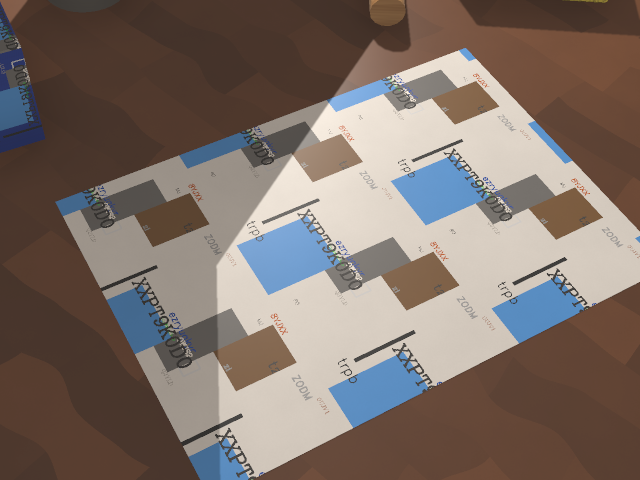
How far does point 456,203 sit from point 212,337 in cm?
17.2

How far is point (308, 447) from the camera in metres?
0.485

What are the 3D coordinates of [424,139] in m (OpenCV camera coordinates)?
(0.067, -0.064, 0.616)

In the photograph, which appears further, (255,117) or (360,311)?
(255,117)

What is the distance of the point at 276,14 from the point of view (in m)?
0.683

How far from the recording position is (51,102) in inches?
24.47

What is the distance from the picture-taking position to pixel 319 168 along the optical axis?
1.960 ft

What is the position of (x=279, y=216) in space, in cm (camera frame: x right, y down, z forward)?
(-2.4, -1.4, 57.3)

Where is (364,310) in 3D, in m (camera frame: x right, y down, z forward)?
(0.025, 0.039, 0.536)

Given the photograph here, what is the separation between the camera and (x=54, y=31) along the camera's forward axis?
2.173 ft

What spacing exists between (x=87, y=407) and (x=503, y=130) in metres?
0.312

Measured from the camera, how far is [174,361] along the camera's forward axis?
0.511m

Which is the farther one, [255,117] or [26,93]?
[255,117]

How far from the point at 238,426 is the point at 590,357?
0.193 m

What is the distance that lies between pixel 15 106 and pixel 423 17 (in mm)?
290

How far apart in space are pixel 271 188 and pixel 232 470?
0.182 m

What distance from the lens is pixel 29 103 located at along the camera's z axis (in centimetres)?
57.4

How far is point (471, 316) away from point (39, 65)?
0.330m

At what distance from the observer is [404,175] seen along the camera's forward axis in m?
0.597

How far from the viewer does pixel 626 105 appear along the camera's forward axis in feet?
2.111
